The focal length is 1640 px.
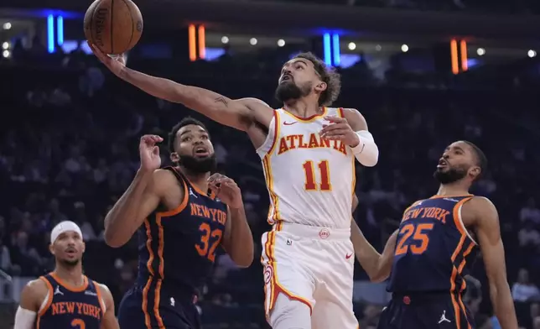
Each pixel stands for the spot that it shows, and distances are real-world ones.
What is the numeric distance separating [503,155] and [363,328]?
548 inches

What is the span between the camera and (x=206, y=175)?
35.6 feet

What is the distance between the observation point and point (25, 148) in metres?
27.7

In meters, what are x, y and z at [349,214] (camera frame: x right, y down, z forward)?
(0.47, 0.30, 9.73)

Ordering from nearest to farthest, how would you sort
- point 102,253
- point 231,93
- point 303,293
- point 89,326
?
1. point 303,293
2. point 89,326
3. point 102,253
4. point 231,93

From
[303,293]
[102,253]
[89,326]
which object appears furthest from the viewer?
[102,253]

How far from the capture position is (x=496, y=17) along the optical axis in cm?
3550

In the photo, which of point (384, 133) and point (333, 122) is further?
point (384, 133)

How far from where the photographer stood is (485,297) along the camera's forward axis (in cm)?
2404

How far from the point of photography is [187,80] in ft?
104

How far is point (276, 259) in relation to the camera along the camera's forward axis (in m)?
9.23

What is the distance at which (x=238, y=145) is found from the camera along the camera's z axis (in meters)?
30.4

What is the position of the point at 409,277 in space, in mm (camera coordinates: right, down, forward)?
(922, 744, 10801)

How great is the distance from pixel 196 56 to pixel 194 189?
81.3 feet

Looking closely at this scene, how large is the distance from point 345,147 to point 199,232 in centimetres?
113

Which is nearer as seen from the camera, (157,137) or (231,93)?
(157,137)

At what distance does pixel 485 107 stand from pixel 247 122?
86.7 ft

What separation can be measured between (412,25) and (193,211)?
82.8ft

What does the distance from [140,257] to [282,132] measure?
1.29m

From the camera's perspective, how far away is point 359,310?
21.5 meters

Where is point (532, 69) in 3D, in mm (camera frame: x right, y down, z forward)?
(6439, -2339, 40216)

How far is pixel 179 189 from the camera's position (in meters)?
10.3

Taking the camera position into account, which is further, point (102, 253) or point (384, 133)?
point (384, 133)
